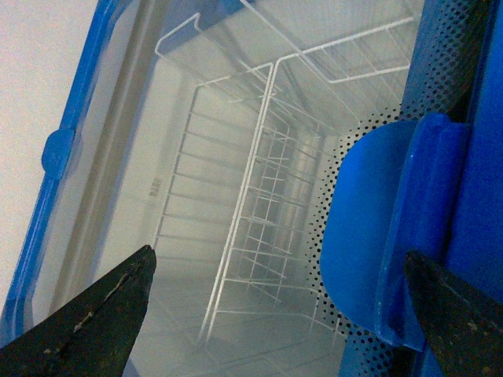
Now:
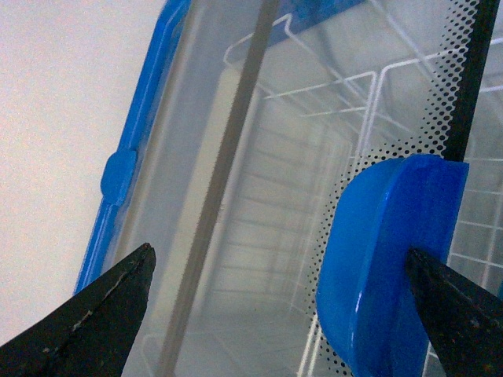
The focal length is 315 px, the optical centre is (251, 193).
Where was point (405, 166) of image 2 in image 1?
moved
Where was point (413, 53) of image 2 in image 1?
[293, 48]
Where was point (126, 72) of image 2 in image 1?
[66, 60]
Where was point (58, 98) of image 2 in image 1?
out of view
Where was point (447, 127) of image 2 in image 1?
moved
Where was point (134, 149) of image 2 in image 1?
[72, 129]
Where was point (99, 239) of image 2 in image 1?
[43, 212]
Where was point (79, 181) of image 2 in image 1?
[23, 158]
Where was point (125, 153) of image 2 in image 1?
[64, 132]
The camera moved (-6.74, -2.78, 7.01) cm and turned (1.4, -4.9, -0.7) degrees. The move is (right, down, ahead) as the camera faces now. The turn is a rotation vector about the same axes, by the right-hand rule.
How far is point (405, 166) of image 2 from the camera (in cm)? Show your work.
Match in image 1: it moved, so can't triangulate
Estimated depth ≈ 9.6 cm
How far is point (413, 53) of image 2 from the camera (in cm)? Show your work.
Match in image 1: (293, 48)
Lens distortion: small
Corrected for the turn = (293, 48) rotated by (-1.4, 4.9, 0.7) degrees = (322, 56)
Disparity in x = 322 - 413 = -91 px
Pixels from centre = 322 - 251 = 71 px
Depth = (focal length · move right - pixels from centre · move ahead) / disparity = (315 · (-6.74) - 71 · 7.01) / (-91) = (-2123.1 - 497.71) / (-91) = -2620.81 / (-91) = 28.8 cm
